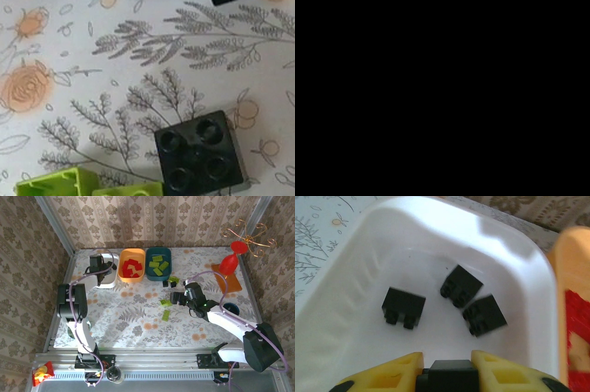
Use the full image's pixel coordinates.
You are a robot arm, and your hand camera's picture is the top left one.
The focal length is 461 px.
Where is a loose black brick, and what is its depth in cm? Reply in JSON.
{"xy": [200, 154], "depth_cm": 18.6}
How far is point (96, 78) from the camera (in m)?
0.235
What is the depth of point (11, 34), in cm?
26.2
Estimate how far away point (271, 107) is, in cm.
20.4
